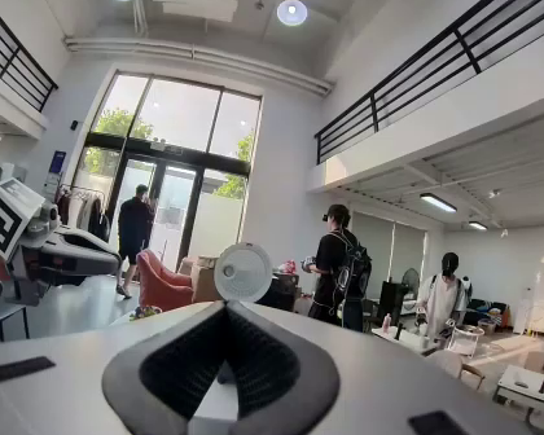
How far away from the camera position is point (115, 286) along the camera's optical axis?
2.502 m

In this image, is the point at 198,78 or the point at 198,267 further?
the point at 198,78

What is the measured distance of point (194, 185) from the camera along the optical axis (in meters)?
3.491

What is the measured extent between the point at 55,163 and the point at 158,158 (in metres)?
2.150

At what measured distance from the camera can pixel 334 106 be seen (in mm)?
3803

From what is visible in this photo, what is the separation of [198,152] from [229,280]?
336.4 cm

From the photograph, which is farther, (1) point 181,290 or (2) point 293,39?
(2) point 293,39

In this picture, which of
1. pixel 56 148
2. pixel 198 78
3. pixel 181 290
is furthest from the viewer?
pixel 198 78

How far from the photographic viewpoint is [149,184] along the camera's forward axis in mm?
3165

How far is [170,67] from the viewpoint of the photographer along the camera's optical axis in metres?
3.164

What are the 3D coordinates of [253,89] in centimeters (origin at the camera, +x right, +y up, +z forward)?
(-32.1, 286.3, 392.1)

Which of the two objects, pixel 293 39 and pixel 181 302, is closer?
pixel 181 302

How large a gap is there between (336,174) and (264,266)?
265.5 centimetres

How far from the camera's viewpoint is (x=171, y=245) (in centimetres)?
329.0

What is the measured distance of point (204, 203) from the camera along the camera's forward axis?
3.566 metres

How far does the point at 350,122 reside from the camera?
3.212 metres

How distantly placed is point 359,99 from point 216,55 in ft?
9.458

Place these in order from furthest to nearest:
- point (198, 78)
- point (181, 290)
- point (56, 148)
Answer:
point (198, 78)
point (56, 148)
point (181, 290)

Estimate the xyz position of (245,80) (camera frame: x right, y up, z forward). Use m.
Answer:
(-0.469, 2.994, 3.734)

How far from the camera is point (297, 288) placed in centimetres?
281.4

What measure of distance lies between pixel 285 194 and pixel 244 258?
10.171 feet

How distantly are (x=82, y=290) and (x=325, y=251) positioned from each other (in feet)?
10.952

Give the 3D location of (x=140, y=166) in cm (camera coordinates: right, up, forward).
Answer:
(-247.7, 98.2, 312.4)
